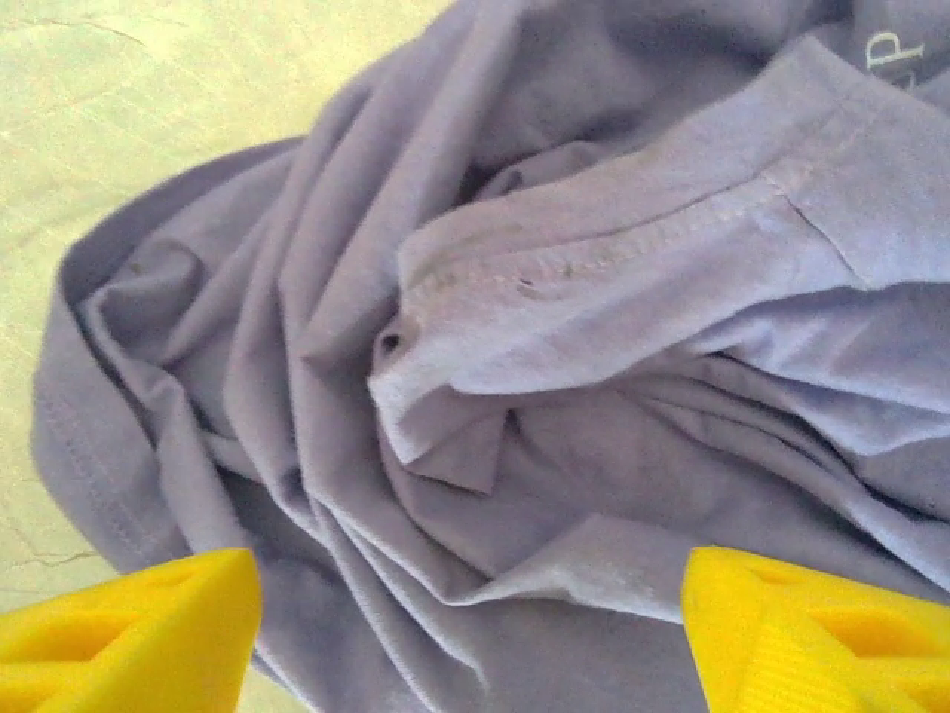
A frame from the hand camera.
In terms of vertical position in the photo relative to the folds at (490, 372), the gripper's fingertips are further down.
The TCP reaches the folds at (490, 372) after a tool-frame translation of 1 cm to the right, 1 cm up and 6 cm forward.
